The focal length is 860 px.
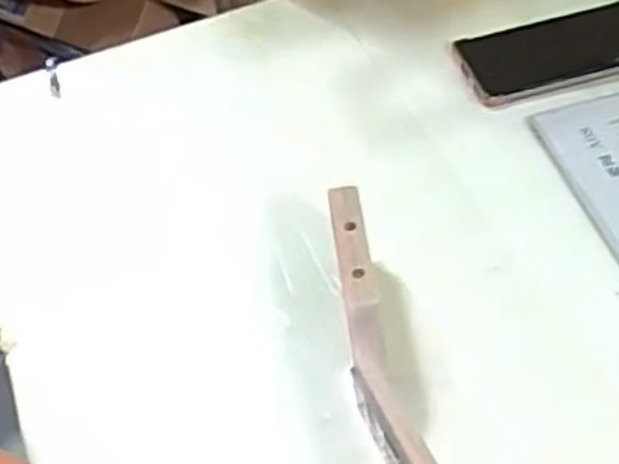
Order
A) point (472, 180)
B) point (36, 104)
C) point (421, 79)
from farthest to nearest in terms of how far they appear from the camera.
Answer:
point (36, 104) → point (421, 79) → point (472, 180)

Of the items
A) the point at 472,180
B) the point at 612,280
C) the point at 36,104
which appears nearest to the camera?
the point at 612,280

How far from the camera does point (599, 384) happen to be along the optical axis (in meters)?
0.504

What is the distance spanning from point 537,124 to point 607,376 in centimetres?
19.5

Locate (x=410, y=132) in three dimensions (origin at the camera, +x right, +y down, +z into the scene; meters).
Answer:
(0.075, -0.074, 0.629)

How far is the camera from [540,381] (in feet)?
1.694

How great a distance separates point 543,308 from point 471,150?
0.438 ft

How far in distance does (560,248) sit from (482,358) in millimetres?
89

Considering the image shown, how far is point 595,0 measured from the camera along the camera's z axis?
0.687m

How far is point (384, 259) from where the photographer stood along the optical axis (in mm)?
570

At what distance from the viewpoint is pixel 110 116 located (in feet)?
2.410

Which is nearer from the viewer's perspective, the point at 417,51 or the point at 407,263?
the point at 407,263

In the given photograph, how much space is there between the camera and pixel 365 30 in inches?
28.54

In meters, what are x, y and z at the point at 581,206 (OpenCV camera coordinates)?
(0.183, -0.017, 0.570)

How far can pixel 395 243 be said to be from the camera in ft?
1.882

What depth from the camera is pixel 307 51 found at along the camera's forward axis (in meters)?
0.711

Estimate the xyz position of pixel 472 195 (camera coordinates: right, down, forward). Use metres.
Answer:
(0.112, -0.025, 0.582)

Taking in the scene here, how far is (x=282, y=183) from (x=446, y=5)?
0.242m

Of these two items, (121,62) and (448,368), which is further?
(121,62)

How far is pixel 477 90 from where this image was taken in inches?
25.59

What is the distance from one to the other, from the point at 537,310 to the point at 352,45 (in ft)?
0.939

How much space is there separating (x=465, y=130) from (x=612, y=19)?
0.577ft

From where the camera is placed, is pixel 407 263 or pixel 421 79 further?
pixel 421 79
